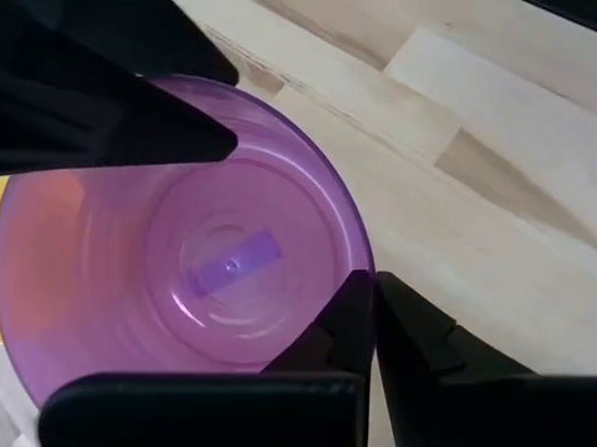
Of pixel (347, 62) and pixel (157, 68), the one nearer the lens is pixel (157, 68).
In this photo, of pixel (213, 355) and pixel (29, 24), the one closer to the camera is pixel (29, 24).
Comparing how far pixel (396, 148) and pixel (159, 394) are from the camera, the farther is pixel (396, 148).
From pixel (157, 68) to pixel (396, 148) it is 169 millimetres.
By my estimate, pixel (433, 26) is 282 millimetres from the camera.
